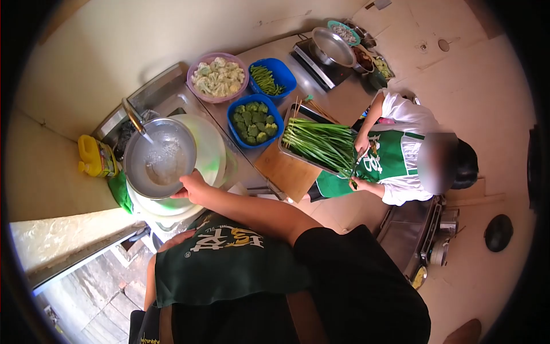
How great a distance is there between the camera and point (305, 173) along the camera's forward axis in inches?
30.74

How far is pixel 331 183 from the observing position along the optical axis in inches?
49.80

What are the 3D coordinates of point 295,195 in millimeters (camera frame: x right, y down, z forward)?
(102, 116, 777)

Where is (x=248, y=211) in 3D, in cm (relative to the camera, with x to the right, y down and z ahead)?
(-5.2, 9.4, 37.9)

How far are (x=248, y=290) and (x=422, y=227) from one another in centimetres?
233.7

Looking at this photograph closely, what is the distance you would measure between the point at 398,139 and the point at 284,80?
59.5 centimetres

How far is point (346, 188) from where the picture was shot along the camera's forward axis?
1.241m

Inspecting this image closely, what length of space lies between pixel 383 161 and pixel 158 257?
0.893 meters

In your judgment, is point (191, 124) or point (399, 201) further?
point (399, 201)

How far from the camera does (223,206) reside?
39.4 cm

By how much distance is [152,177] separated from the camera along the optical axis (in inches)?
18.70

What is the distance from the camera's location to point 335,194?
127.5 cm

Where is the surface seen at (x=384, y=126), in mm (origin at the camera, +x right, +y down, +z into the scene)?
(566, -214, 742)

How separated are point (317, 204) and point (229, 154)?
50.77 inches

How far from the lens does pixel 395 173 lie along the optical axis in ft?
2.252

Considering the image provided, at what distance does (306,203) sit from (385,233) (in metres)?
1.523

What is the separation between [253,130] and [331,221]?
1.539m

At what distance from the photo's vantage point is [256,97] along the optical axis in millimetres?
687

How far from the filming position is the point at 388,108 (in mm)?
648
